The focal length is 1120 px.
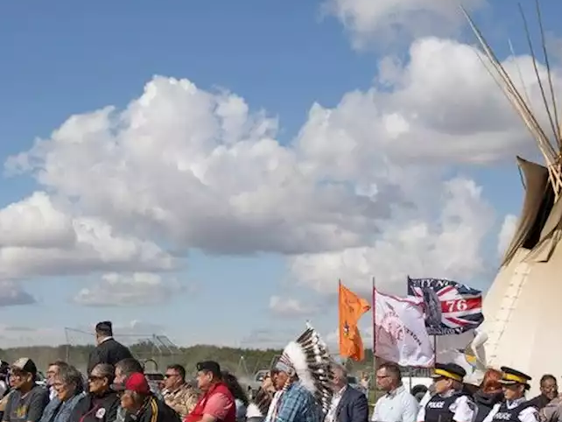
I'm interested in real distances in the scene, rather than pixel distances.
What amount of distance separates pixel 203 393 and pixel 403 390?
79.4 inches

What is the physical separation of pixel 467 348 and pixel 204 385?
27.3 feet

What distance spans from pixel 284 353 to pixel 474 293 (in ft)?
22.9

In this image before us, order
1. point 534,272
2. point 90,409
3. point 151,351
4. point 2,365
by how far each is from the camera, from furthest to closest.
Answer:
1. point 151,351
2. point 534,272
3. point 2,365
4. point 90,409

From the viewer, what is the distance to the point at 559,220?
16911 mm

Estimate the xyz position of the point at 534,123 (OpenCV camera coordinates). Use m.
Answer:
(3.86, -1.36, 17.51)

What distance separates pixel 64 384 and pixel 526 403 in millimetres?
4011

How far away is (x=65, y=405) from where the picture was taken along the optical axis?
958 cm

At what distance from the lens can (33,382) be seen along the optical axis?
10.5 metres

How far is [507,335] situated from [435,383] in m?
6.55

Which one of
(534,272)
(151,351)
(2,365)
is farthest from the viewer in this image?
(151,351)

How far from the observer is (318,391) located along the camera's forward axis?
1093 cm

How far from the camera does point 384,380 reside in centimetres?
1065

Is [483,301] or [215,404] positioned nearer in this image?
[215,404]

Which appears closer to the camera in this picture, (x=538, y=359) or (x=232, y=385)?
(x=232, y=385)

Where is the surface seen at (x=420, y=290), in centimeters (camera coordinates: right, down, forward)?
(209, 119, 1736)

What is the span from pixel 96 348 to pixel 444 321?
23.2 feet

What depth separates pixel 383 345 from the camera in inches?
724

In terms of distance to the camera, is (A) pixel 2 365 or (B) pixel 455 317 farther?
(B) pixel 455 317

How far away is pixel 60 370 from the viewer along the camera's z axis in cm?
981

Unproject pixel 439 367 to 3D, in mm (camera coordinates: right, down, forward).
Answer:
(1379, 1367, 10175)

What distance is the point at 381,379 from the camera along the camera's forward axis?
10.6 metres

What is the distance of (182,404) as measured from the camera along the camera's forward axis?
11414mm
